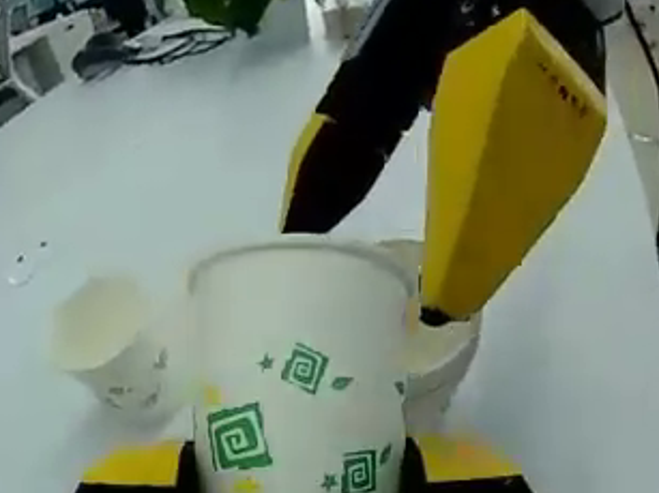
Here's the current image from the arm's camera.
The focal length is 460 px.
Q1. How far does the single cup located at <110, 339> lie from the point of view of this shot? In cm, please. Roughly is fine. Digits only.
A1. 22

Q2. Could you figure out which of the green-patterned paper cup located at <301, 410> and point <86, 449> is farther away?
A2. point <86, 449>

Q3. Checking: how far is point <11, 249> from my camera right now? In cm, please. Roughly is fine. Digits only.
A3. 45

